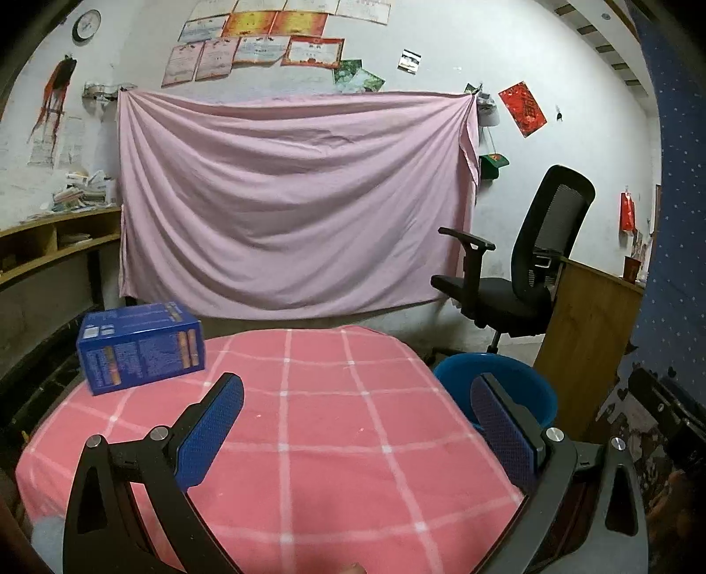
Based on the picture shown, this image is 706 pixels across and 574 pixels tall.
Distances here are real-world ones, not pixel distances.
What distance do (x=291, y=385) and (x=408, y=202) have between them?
41.58 inches

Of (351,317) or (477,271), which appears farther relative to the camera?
(351,317)

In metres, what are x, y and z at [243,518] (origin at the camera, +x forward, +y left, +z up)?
(0.145, 0.085, -0.171)

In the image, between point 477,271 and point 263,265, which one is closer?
point 477,271

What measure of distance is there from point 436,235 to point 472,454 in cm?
116.8

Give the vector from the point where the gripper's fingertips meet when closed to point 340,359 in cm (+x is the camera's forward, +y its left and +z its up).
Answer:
(30.7, 2.1, -6.6)

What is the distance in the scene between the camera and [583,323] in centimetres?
57.6

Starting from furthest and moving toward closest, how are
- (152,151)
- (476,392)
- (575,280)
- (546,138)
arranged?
(546,138) → (152,151) → (575,280) → (476,392)

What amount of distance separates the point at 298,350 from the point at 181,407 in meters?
0.23

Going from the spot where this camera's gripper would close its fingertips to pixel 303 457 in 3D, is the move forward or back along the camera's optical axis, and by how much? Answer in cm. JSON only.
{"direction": "forward", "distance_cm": 8.8}

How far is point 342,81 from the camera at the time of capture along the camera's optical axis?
0.96 metres

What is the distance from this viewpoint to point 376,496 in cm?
18.4

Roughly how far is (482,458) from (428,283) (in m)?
1.17

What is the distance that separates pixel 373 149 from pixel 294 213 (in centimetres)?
44.7

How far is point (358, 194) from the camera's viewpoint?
112.8 cm

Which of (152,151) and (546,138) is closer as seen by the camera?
(152,151)

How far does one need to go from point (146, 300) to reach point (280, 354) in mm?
1091

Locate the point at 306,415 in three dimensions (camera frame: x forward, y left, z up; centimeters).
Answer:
(28.0, 5.3, -13.1)

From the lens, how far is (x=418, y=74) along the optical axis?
3.229 ft

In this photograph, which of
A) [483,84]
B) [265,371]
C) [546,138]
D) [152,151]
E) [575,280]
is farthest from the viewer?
[546,138]

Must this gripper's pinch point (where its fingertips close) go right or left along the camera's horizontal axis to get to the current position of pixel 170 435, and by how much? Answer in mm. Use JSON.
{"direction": "left", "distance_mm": 56}

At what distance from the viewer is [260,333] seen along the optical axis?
0.48 m

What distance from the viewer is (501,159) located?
1094 mm

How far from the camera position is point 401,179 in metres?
1.15

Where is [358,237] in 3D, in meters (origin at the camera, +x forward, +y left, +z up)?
(1.197, -0.020, 0.271)

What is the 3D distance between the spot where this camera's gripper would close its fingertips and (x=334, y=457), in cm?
14.9

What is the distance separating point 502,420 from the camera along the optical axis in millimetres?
75
